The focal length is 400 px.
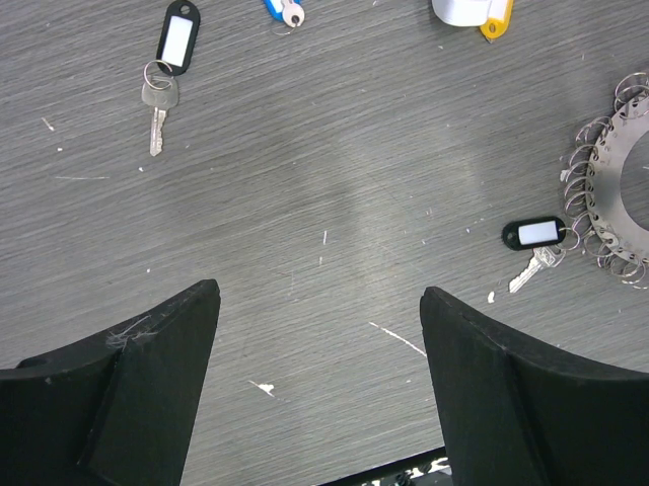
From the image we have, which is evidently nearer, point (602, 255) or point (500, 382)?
point (500, 382)

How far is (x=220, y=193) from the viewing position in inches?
11.10

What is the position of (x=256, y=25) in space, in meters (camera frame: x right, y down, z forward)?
(-0.046, -0.146, 0.263)

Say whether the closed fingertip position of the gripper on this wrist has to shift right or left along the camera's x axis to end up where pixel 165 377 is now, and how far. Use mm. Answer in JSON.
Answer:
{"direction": "left", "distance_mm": 38}

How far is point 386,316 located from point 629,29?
0.871 feet

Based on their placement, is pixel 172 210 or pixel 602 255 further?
pixel 602 255

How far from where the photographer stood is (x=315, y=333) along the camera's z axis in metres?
0.30

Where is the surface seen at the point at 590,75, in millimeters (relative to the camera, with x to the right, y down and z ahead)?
(189, -121, 280)

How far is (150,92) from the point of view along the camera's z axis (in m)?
0.27

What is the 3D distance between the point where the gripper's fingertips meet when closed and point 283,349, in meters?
0.17

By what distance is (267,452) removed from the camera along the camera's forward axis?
1.058 ft

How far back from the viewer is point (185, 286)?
293mm

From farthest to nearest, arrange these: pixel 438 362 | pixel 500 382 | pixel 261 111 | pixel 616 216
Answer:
pixel 616 216
pixel 261 111
pixel 438 362
pixel 500 382

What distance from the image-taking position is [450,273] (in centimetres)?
30.2

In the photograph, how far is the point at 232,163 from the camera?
0.28 metres

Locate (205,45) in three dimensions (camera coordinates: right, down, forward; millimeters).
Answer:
(-80, -134, 263)

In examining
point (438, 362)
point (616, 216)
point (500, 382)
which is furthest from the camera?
point (616, 216)

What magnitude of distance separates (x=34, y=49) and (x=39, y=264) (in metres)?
0.15

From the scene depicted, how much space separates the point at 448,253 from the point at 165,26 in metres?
0.25

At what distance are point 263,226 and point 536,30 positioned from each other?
235 millimetres

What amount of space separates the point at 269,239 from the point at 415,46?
169mm

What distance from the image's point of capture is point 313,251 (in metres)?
0.29

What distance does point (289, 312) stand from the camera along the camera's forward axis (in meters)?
0.30

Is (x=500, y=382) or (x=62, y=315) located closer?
(x=500, y=382)

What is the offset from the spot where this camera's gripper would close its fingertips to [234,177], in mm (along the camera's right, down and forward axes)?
(-61, -65, 131)

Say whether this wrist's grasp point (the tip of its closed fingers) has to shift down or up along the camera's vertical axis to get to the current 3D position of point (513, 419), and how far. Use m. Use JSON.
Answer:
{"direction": "down", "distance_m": 0.017}

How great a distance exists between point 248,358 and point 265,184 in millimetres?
134
